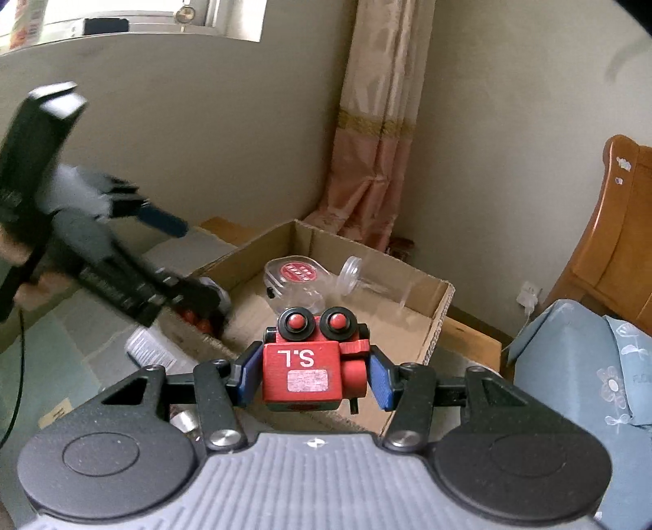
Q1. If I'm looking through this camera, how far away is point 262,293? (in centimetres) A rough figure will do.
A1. 39

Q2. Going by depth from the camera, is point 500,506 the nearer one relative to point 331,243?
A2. yes

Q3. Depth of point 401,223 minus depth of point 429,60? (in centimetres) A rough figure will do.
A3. 37

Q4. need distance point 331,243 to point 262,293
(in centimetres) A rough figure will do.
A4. 12

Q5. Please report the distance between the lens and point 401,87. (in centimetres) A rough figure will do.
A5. 68

